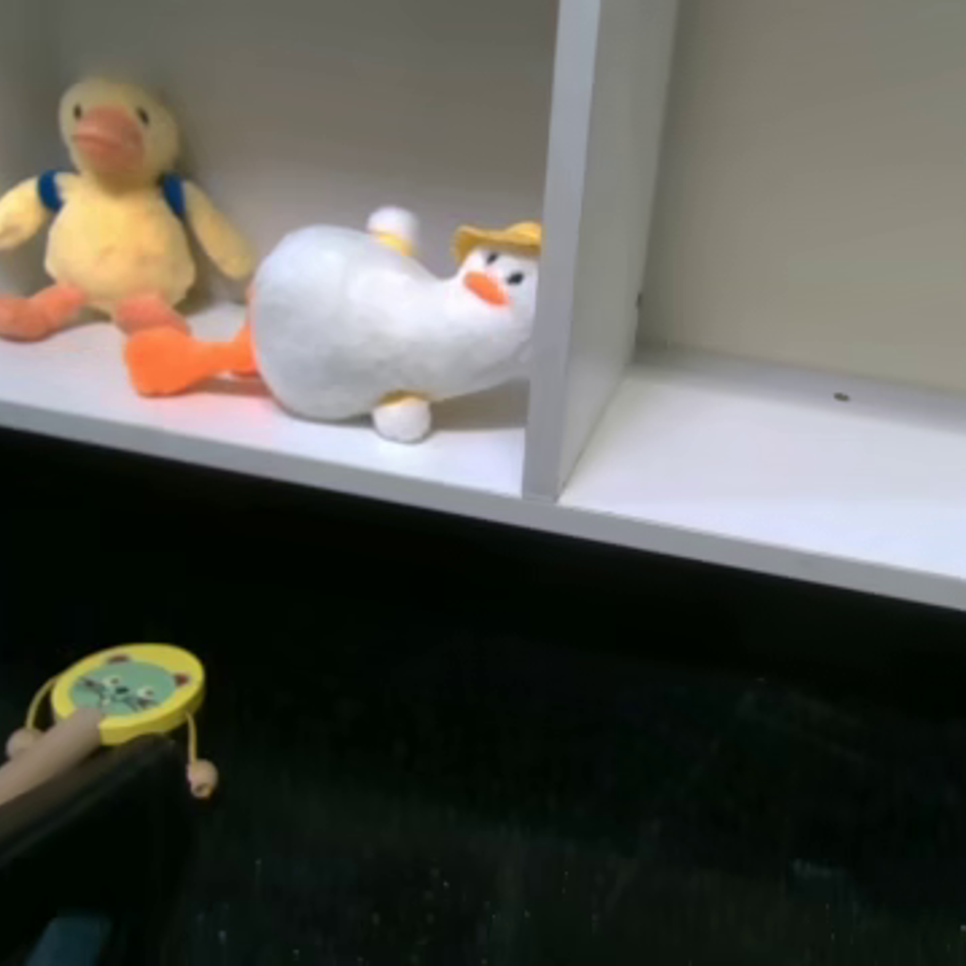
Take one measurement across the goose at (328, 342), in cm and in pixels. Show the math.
Real span ~ 7.5 cm
Endpoints: (321, 418), (340, 228)
Span in pixels = sqrt((340 - 321)**2 + (418 - 228)**2) = 191 px
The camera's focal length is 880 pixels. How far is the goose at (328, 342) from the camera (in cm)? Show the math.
Distance = focal length * real span / span in pixels = 880 * 7.5 / 191 = 34.6 cm
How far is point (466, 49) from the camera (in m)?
0.431
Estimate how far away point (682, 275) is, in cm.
47.6
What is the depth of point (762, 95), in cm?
43.0
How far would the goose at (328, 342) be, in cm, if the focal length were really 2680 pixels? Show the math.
Distance = focal length * real span / span in pixels = 2680 * 7.5 / 191 = 105.2 cm
